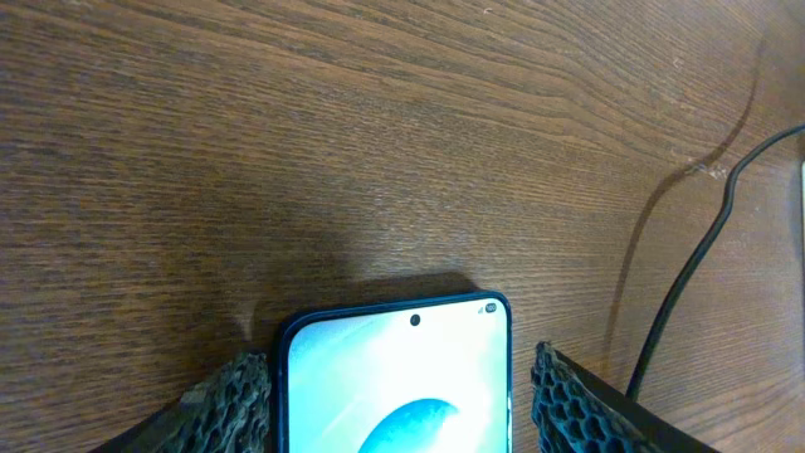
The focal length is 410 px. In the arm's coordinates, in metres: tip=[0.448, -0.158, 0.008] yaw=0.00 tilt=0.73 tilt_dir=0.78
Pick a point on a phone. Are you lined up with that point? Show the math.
Phone: at (393, 381)
Where the gripper would land, going straight down: (367, 355)
Gap right in the picture ≈ 0.008 m
Gap up in the picture ≈ -0.009 m
Picture right, in the arm's axes = (cos(yaw), sin(yaw)) = (cos(0.00), sin(0.00)) = (1.000, 0.000)
Picture up, in the arm's axes = (-sin(yaw), cos(yaw)) = (0.000, 1.000)
Move = gap right × picture right + gap up × picture up = 0.008 × (1.000, 0.000) + (-0.009) × (0.000, 1.000) = (0.008, -0.009) m
Target = tip + move = (0.448, -0.158) + (0.008, -0.009) = (0.456, -0.167) m
Length of the move = √(0.008² + (-0.009)²) = 0.012 m
Lined up (within 0.02 m)? 0.012 < 0.02, so yes
